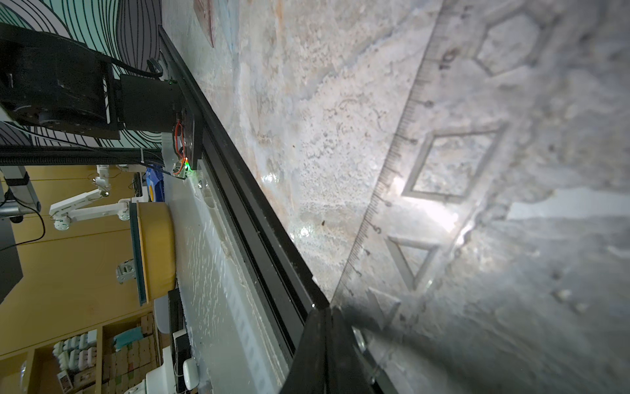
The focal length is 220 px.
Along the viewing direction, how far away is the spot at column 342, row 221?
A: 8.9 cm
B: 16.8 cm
A
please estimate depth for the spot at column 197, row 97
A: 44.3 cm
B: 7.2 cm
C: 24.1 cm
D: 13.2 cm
C
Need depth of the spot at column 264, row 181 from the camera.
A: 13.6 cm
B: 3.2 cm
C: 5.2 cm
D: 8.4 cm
A
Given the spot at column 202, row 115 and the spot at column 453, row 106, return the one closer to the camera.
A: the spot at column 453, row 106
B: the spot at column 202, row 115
A
